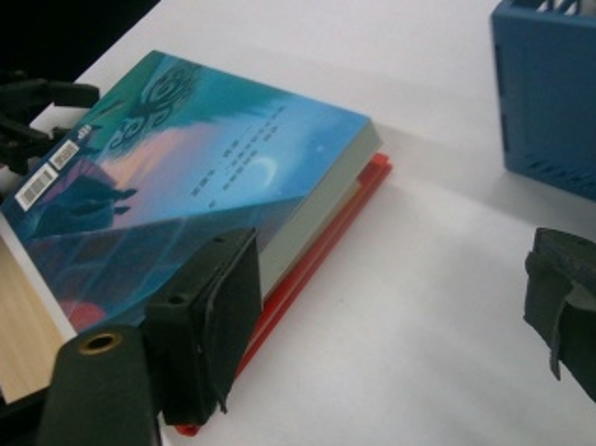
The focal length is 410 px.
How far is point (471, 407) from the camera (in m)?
0.160
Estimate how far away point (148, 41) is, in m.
0.450
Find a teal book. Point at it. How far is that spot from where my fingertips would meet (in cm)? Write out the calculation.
Where the fingertips would meet: pixel (388, 255), depth ≈ 11.2 cm
Teal book: pixel (204, 153), depth ≈ 23.0 cm
Ahead = object depth − fingertip depth = 23.0 − 11.2 = 11.8 cm
Right of the fingertips ≈ -9.5 cm
Down from the fingertips ≈ -4.9 cm
Distance = √(ahead² + right² + down²) = √(11.8² + (-9.5)² + (-4.9)²) = 15.9 cm
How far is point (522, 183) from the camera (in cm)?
20.1
